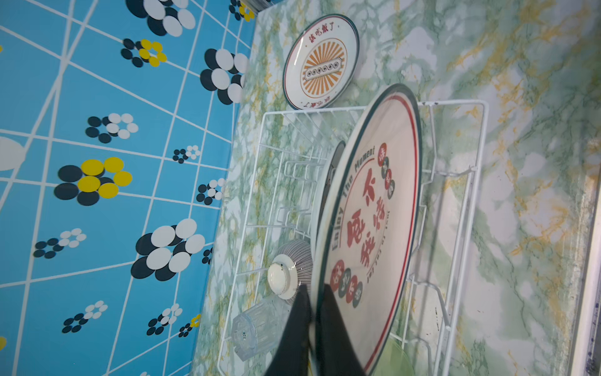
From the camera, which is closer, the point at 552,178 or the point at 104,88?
the point at 552,178

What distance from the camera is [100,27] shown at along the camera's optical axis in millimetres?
436

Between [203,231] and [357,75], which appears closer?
[357,75]

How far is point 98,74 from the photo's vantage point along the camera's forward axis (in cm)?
44.3

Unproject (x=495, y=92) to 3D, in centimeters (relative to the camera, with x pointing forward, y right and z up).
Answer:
(28.5, 24.6, 10.3)

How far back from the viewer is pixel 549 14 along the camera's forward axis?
0.26 m

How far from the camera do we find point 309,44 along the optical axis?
1.597ft

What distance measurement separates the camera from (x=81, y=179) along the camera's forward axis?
17.53 inches

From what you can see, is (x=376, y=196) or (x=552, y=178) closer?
(x=376, y=196)

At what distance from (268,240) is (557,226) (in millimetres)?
482

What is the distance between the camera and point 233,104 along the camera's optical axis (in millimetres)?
681

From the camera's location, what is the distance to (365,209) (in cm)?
14.4

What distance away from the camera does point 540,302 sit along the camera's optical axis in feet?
0.79

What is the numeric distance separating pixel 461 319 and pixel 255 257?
42.3 cm

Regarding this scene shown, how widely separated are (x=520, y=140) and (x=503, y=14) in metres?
0.17

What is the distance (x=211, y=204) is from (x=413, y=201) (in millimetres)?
628

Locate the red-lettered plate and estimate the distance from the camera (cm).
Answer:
[367,228], 15.0 cm

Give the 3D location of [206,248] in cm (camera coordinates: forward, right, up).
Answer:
(67.1, -34.4, -22.1)
